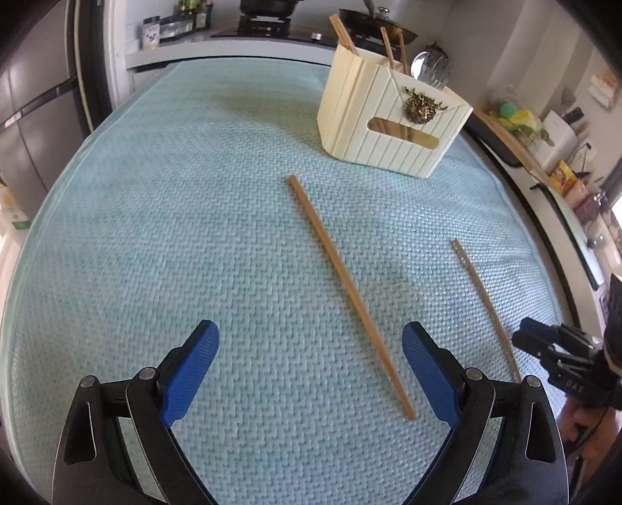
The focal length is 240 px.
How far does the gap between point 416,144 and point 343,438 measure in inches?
11.51

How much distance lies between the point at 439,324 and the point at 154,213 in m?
0.26

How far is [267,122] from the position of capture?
0.28 meters

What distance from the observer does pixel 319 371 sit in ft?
0.46

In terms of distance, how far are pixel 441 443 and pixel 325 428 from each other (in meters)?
0.10

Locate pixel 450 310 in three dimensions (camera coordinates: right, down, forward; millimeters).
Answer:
(128, 48, 187)

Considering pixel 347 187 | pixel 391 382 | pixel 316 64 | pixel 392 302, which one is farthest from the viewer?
pixel 316 64

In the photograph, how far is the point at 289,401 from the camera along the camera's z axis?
127mm

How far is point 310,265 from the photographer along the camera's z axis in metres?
0.18

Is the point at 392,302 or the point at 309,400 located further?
the point at 392,302

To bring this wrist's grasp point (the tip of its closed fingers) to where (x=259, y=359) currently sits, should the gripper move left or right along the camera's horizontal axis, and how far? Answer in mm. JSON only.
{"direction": "left", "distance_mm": 31}

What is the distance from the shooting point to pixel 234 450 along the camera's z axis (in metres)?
0.10

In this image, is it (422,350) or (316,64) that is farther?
(316,64)

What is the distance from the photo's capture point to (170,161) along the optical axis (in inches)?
8.33

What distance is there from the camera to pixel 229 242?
17.7 cm

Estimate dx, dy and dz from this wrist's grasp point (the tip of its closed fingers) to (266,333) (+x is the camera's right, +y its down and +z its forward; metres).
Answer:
(-0.027, 0.014, 0.017)

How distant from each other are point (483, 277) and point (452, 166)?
0.743 ft

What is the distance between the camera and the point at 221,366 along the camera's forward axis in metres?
0.13

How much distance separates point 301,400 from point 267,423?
0.03 meters

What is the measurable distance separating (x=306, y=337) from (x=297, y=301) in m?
0.03

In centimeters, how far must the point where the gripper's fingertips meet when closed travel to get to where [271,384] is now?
4.8

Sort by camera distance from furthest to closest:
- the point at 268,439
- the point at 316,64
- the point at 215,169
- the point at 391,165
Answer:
the point at 316,64 > the point at 391,165 > the point at 215,169 > the point at 268,439

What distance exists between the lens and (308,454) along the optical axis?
109 millimetres

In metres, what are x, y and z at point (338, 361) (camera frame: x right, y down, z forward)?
(0.019, 0.068, 0.147)

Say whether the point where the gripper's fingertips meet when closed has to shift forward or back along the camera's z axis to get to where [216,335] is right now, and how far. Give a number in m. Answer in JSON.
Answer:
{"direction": "back", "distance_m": 0.021}

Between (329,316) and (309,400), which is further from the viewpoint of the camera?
(329,316)

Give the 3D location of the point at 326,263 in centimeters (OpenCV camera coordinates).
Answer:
(1.4, 0.5, 18.5)
